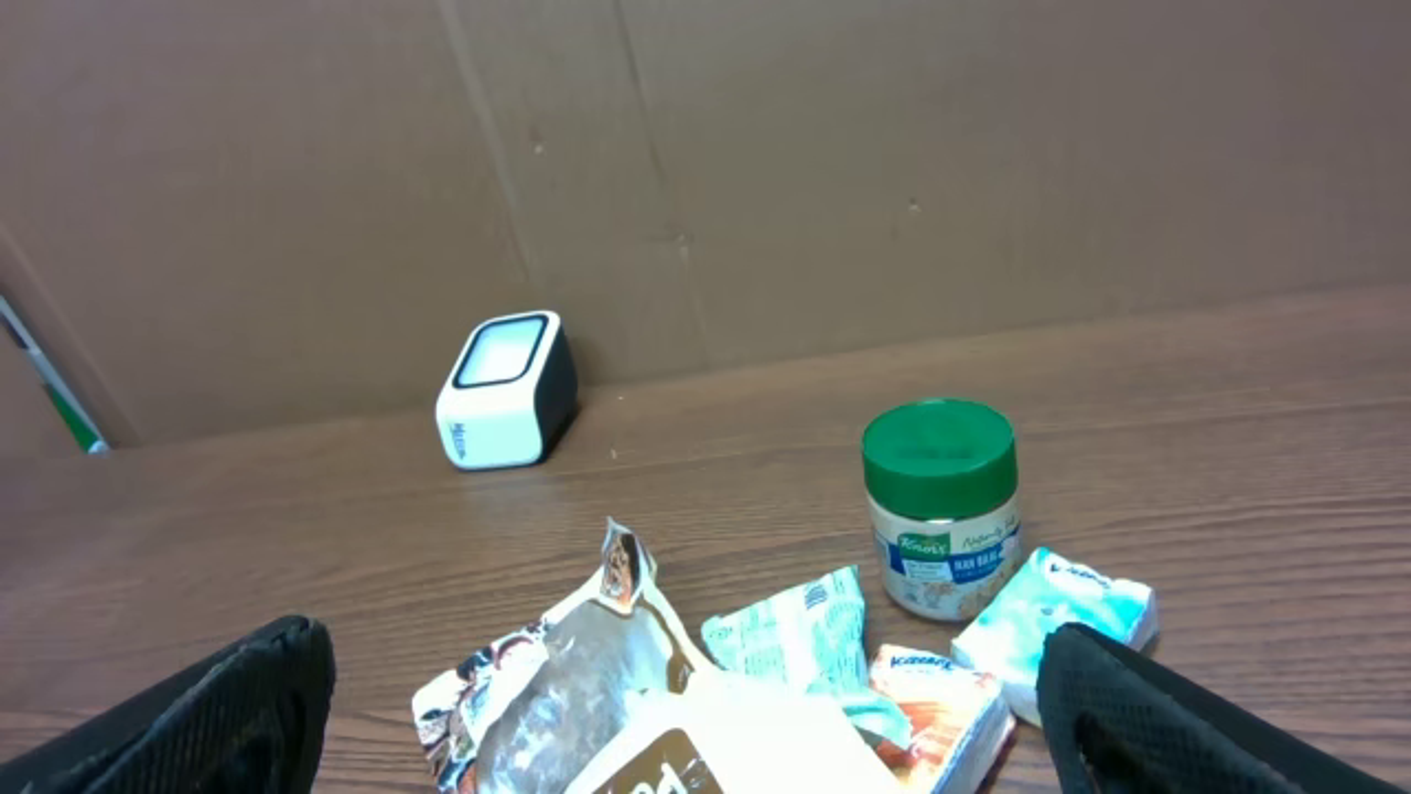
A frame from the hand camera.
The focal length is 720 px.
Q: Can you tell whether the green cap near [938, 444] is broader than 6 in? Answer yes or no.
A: no
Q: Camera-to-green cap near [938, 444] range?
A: About 12.4 in from the camera.
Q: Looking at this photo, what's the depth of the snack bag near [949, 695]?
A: About 10.5 in.
